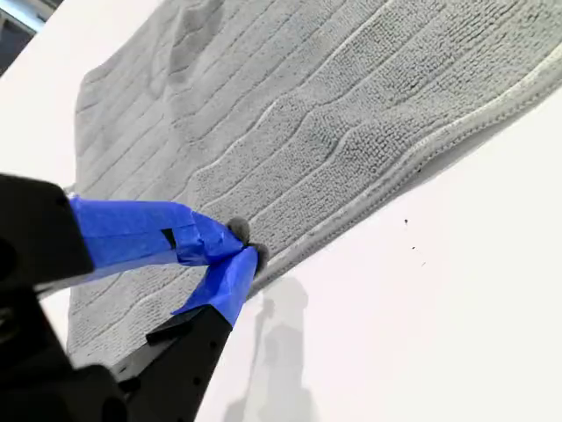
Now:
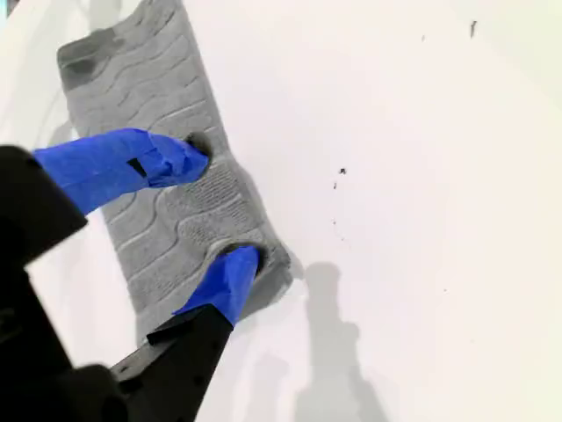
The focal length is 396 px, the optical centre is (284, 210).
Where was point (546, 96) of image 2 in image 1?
out of view
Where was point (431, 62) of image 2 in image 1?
out of view
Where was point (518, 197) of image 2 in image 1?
out of view
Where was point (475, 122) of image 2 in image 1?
out of view
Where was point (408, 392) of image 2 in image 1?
out of view
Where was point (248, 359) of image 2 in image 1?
[235, 371]
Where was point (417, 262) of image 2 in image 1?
[521, 305]
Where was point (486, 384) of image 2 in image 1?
out of view
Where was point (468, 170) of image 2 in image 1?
out of view
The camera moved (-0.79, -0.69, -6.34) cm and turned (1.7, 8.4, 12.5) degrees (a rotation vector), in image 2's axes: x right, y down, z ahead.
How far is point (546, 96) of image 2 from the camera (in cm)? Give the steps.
Match in image 1: out of view, so can't triangulate
Estimated depth ≈ 16.2 cm
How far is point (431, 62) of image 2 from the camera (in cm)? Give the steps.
Match in image 1: out of view, so can't triangulate
Estimated depth ≈ 19.2 cm
